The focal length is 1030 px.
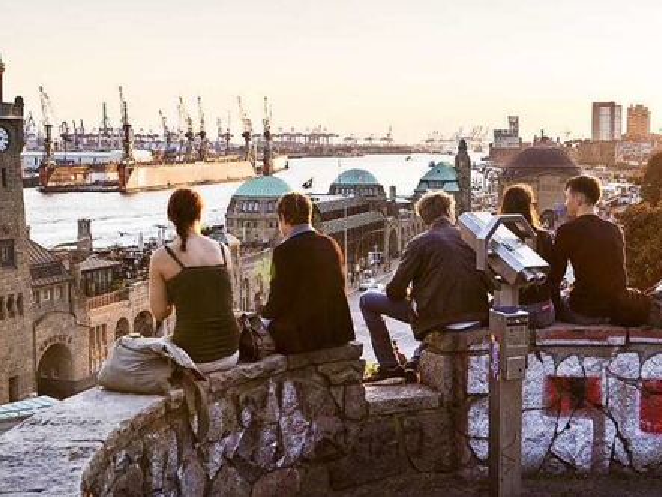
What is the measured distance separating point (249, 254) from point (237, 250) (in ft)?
10.7

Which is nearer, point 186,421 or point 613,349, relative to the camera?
point 186,421

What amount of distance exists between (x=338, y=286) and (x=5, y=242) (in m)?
49.7

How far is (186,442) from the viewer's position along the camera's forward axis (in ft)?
16.2

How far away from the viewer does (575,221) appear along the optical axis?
22.0ft

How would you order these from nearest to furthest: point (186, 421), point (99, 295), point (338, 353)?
point (186, 421) < point (338, 353) < point (99, 295)

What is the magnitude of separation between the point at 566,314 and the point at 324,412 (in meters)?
1.82

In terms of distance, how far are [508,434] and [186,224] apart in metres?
1.93

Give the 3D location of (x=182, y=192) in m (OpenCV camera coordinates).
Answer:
(-0.76, -0.29, 5.32)

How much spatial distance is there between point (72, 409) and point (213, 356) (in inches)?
37.1

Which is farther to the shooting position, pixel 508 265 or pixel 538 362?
pixel 538 362

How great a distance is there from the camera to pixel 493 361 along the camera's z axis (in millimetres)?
5154

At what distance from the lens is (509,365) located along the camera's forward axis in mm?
5027

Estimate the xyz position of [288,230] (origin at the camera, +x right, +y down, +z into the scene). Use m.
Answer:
(-0.25, -0.11, 6.06)

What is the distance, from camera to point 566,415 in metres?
6.45

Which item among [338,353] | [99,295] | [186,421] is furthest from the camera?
[99,295]

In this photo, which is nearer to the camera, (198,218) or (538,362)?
(198,218)

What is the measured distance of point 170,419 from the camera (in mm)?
4804

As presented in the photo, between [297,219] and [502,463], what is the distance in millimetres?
1844

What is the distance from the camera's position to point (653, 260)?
33818mm

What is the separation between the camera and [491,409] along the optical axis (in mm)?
5216

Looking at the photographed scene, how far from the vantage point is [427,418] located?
6301 mm

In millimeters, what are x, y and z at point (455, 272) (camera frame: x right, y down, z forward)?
(760, 146, 6275)
